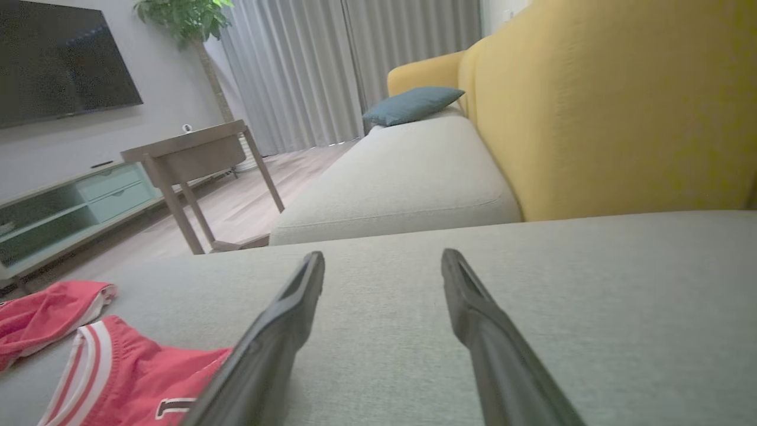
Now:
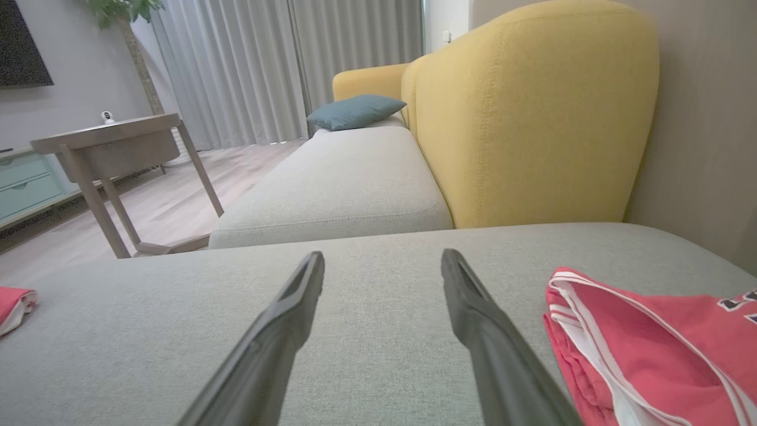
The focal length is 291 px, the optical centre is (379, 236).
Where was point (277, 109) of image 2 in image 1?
[334, 111]
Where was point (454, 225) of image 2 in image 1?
[523, 217]
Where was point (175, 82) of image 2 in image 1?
[244, 94]
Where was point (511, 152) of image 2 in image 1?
[596, 129]
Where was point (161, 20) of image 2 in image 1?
[229, 36]
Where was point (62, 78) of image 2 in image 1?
[149, 97]
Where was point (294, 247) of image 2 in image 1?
[346, 243]
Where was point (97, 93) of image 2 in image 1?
[178, 109]
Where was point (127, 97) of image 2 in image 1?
[204, 110]
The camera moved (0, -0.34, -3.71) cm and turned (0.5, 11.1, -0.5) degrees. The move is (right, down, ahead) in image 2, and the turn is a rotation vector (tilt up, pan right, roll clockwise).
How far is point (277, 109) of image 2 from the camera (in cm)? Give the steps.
Match in image 1: (334, 111)
Lens distortion: small
Without the rotation = (334, 111) rotated by (-0.5, -11.1, 0.5) degrees = (275, 107)
Parallax in x = 275 - 277 = -2 px, too small to triangulate
Depth ≈ 353.9 cm
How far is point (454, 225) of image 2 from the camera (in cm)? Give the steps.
Match in image 1: (523, 217)
Lens distortion: small
Without the rotation = (523, 217) rotated by (-0.5, -11.1, 0.5) degrees = (458, 222)
Parallax in x = 458 - 454 = 4 px, too small to triangulate
Depth ≈ 66.7 cm
